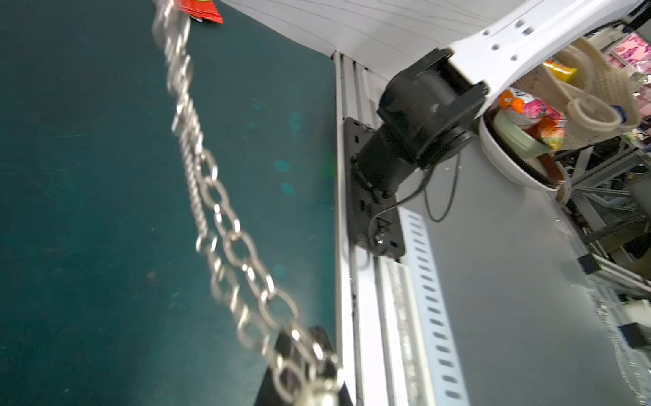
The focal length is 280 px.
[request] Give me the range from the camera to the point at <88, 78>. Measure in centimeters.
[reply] 23 cm
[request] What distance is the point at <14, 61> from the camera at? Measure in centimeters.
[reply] 20 cm
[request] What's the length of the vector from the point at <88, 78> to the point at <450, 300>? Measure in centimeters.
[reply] 41 cm
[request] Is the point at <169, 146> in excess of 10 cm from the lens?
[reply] yes
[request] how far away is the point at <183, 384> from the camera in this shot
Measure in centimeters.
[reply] 17 cm
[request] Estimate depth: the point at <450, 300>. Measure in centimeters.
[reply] 32 cm
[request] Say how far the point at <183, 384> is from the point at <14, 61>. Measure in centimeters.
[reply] 26 cm
